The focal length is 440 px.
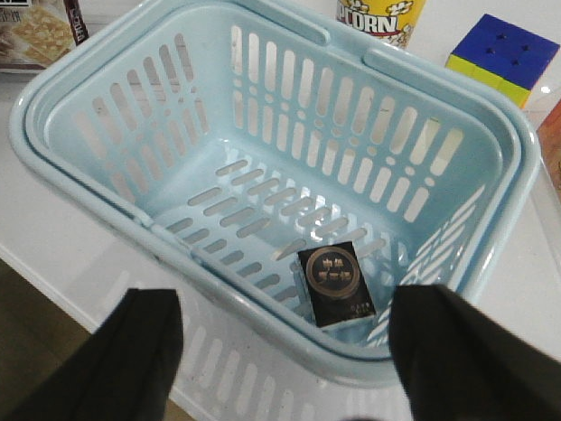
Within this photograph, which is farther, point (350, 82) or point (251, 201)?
point (251, 201)

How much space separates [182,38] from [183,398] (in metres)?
0.310

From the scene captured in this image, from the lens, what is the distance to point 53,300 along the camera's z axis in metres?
0.424

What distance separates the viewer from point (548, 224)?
18.54 inches

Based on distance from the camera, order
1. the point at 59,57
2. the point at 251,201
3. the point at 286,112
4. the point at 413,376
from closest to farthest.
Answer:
the point at 413,376 → the point at 286,112 → the point at 251,201 → the point at 59,57

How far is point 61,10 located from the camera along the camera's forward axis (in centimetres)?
49.6

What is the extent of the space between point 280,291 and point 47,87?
25.4 cm

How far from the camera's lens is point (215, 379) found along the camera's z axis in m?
0.389

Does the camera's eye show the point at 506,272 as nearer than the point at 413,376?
No

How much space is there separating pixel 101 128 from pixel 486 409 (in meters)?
0.346

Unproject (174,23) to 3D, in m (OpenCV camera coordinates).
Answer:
(-0.088, -0.155, 0.367)

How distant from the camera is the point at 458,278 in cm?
24.2

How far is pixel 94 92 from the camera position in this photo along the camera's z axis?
0.331 metres

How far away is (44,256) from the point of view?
0.442 m

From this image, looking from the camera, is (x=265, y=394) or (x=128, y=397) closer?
(x=128, y=397)

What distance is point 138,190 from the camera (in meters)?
0.432

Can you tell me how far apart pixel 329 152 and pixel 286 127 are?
0.163ft

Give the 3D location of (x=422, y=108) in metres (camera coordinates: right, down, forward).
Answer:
(0.107, -0.077, 0.335)

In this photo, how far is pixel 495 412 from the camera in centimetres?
7.6

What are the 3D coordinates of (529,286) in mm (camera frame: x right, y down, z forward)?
(240, 73, 437)

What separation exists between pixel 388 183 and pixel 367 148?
4.2cm

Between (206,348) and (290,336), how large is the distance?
200 mm

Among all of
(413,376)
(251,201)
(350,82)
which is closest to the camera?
(413,376)
